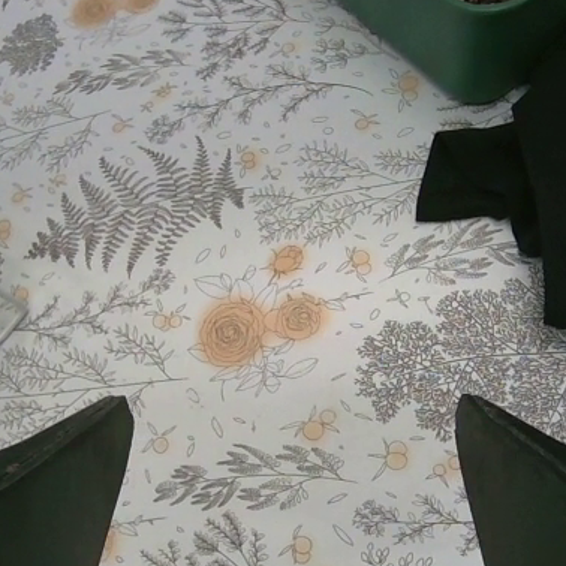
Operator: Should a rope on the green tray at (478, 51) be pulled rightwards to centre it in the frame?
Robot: no
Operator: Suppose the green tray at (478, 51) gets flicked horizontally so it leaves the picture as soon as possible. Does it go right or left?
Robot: right
